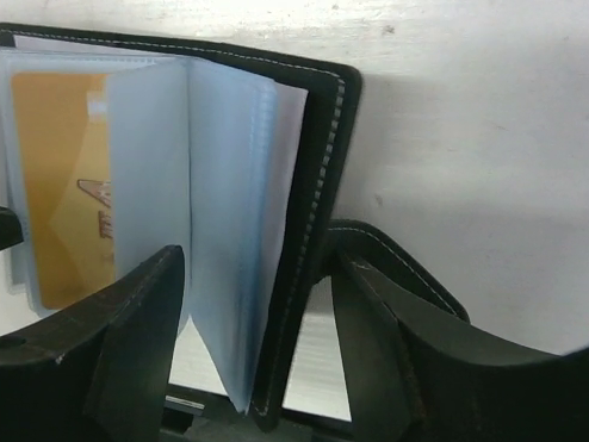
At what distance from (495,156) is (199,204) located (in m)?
0.093

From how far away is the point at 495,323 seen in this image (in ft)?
0.527

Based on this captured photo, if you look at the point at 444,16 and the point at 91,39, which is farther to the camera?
the point at 91,39

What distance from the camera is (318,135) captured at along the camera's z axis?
0.411ft

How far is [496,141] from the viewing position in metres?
0.140

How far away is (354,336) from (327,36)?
3.48 inches

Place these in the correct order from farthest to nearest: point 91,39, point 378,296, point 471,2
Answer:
point 91,39
point 471,2
point 378,296

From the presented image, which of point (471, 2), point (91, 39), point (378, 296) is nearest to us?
point (378, 296)

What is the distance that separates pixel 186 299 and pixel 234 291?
34 millimetres

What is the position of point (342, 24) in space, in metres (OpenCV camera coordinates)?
(0.015, -0.059, 0.140)

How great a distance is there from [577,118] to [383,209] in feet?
0.198

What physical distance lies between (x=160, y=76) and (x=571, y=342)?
154mm

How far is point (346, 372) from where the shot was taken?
0.421ft

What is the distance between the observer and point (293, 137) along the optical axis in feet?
0.405

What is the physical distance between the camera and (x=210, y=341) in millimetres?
166

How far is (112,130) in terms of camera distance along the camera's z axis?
13.9 centimetres

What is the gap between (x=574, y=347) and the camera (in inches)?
6.18

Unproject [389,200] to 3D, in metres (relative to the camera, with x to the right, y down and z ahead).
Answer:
(0.031, -0.007, 0.155)

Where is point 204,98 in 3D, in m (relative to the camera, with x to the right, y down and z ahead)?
(-0.027, -0.037, 0.139)

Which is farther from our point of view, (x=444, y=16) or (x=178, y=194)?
(x=178, y=194)

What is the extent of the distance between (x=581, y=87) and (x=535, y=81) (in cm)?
1.1

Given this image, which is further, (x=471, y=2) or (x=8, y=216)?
(x=8, y=216)

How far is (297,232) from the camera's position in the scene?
0.437ft
